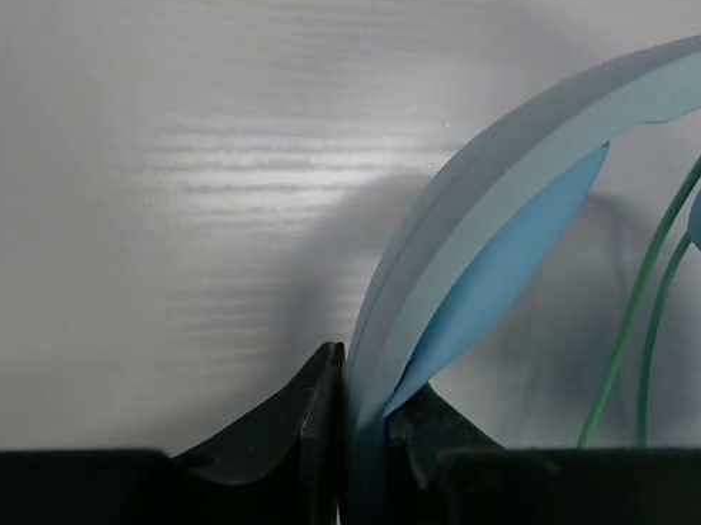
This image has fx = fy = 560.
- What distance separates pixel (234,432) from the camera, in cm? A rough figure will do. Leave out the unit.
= 9
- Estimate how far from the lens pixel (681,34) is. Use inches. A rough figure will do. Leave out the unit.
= 8
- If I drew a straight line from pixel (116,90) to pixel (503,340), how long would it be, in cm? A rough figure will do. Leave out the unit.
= 13
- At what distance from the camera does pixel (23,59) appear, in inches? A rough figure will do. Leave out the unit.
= 5
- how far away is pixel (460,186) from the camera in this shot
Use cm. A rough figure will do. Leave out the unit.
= 10
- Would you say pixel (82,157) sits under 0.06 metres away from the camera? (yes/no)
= No
